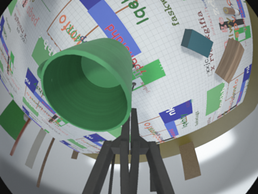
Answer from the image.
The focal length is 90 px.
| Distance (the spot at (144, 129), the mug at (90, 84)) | 19 cm |
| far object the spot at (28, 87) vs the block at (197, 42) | The spot at (28, 87) |
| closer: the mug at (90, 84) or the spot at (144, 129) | The mug at (90, 84) |
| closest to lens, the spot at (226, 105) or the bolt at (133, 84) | The bolt at (133, 84) |
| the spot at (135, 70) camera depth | 15 cm |
